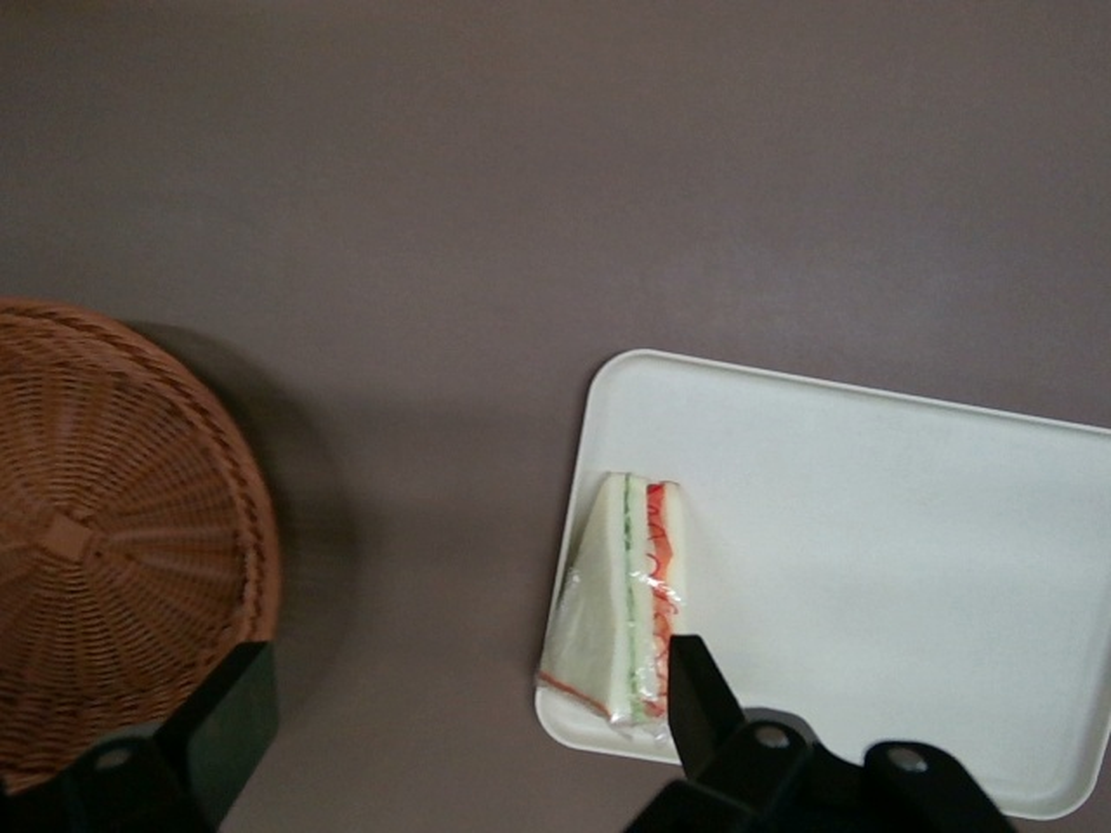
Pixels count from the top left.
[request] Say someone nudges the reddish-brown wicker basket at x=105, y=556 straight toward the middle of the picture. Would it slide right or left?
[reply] right
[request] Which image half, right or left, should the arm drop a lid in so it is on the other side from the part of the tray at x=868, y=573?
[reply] left
